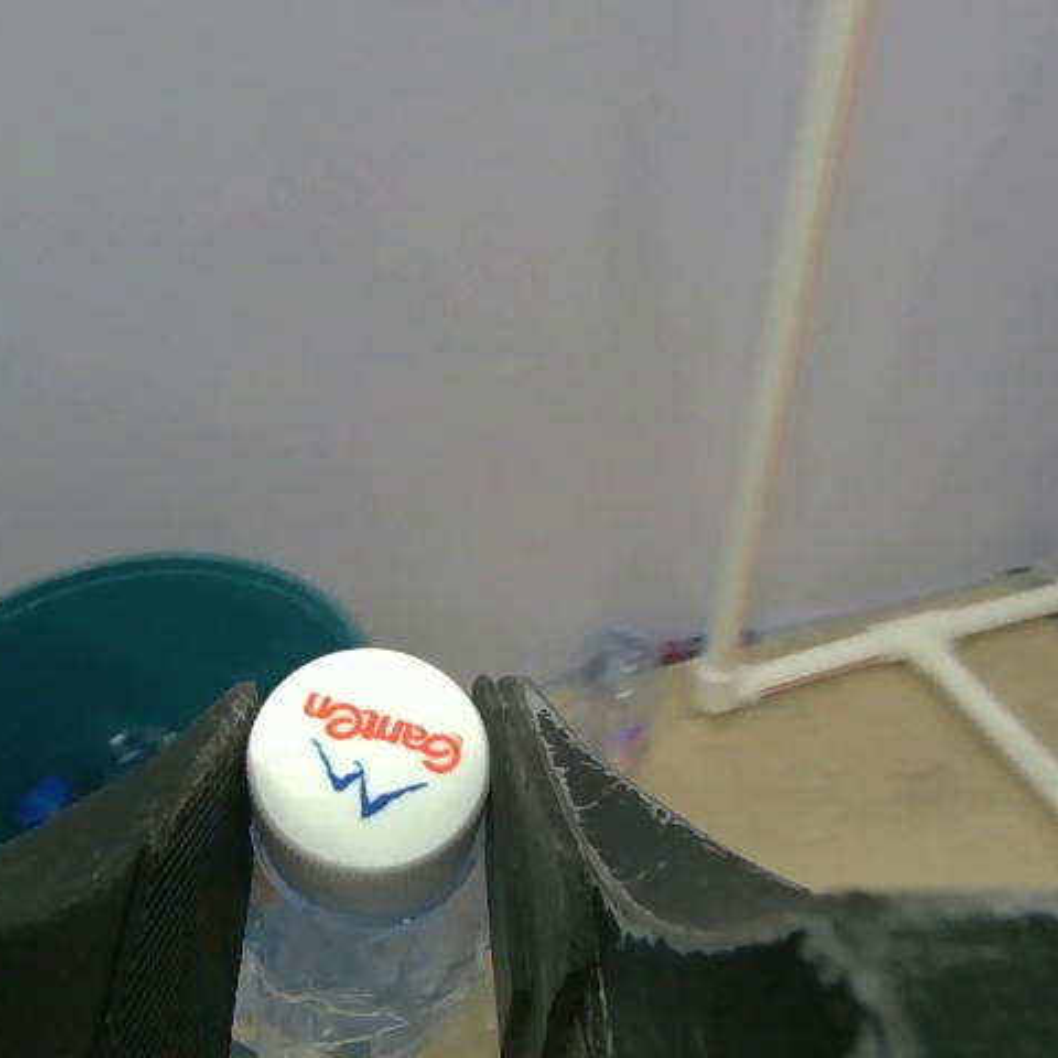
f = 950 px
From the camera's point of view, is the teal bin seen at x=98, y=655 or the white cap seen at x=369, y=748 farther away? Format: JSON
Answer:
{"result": "teal bin"}
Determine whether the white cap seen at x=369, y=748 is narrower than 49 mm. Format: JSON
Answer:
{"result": true}
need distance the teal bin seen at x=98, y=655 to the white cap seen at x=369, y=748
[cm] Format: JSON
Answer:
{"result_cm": 45.6}
